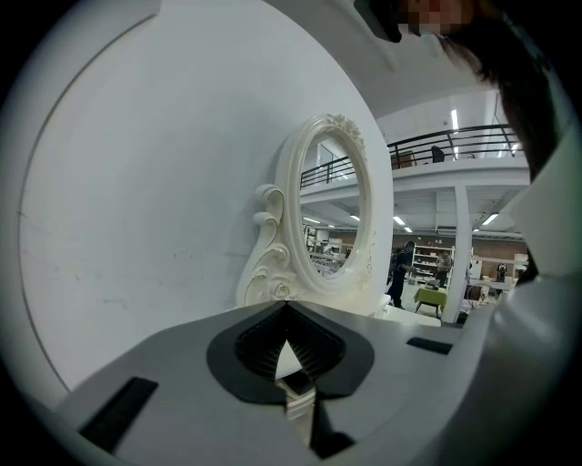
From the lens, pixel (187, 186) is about 0.237 meters away.
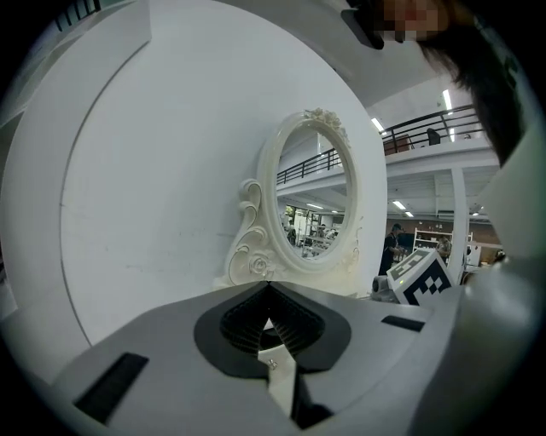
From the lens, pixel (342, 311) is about 0.053 meters away.
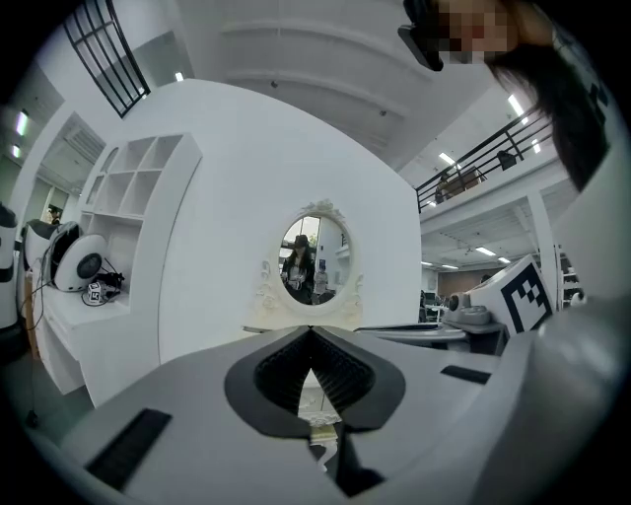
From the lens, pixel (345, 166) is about 1.083 meters away.
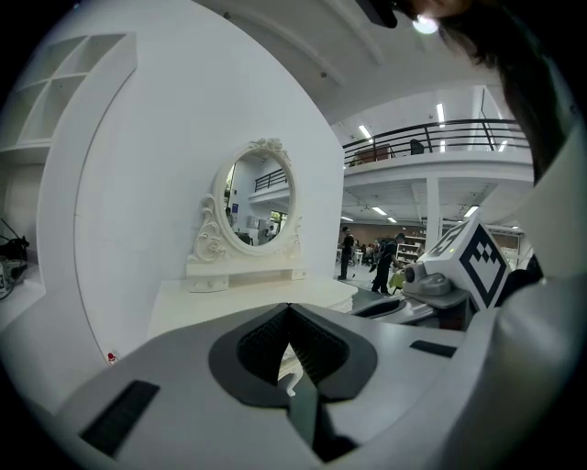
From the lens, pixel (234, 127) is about 0.636 meters away.
